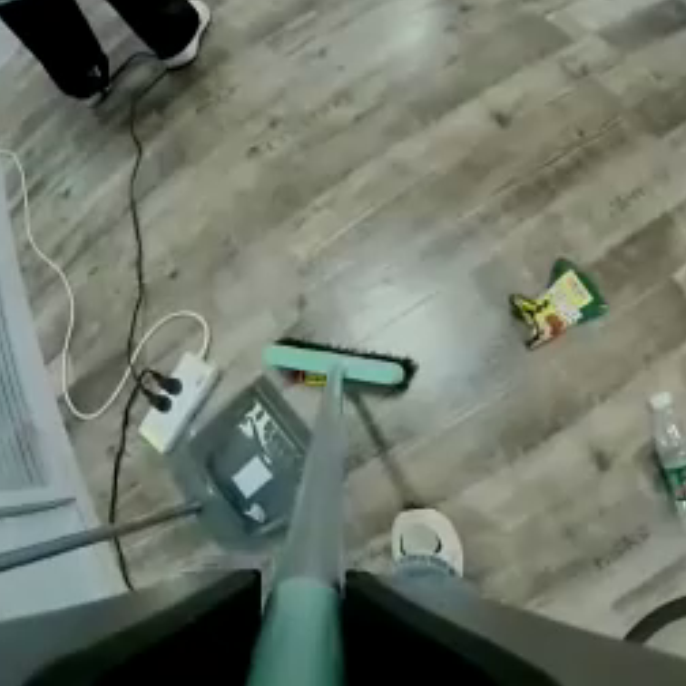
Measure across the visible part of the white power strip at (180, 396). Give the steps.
Real size: about 22.0 cm
Edge pixels: (150, 446), (204, 360)
Size in pixels = sqrt((204 - 150)^2 + (446 - 360)^2) = 102 px
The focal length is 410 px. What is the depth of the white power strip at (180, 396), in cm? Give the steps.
Distance = focal length * real size / size in pixels = 410 * 22.0 / 102 = 88.4 cm
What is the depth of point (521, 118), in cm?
72.0
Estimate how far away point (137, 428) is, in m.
0.907
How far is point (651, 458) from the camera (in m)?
0.584
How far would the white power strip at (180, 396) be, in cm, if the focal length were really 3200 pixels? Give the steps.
Distance = focal length * real size / size in pixels = 3200 * 22.0 / 102 = 690.2 cm
